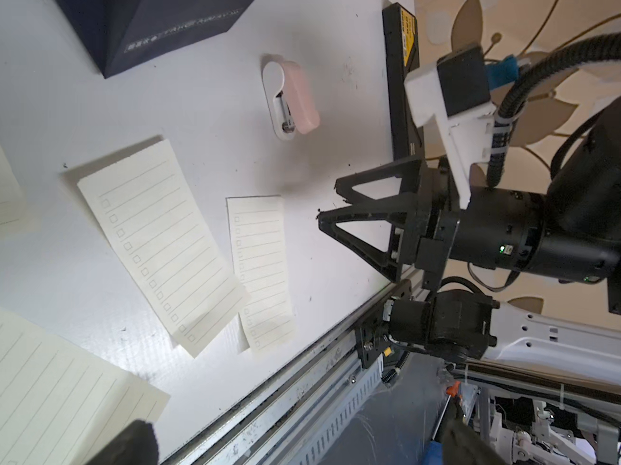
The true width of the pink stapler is 4.2 cm.
